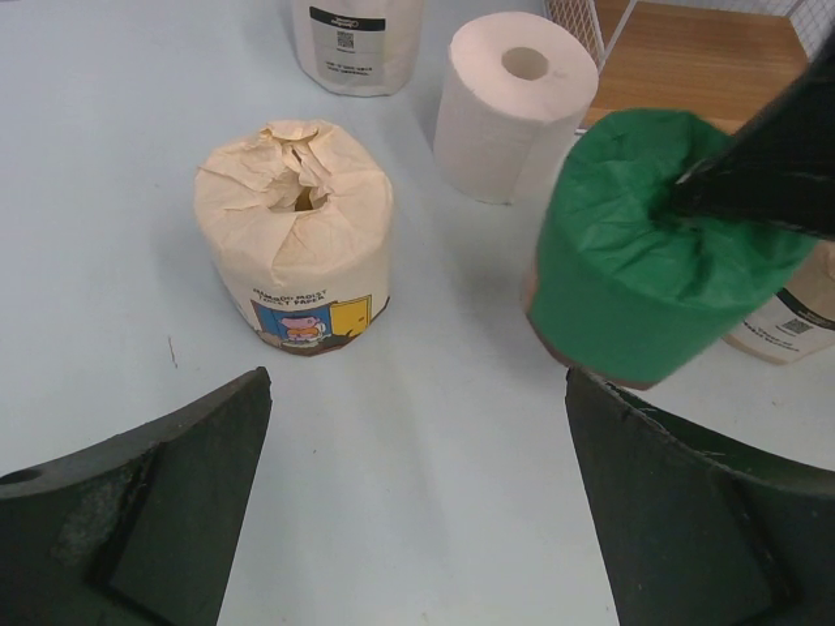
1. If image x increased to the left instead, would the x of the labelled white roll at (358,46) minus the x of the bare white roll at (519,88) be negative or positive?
Positive.
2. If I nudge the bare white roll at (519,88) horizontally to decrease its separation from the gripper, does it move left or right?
Left.
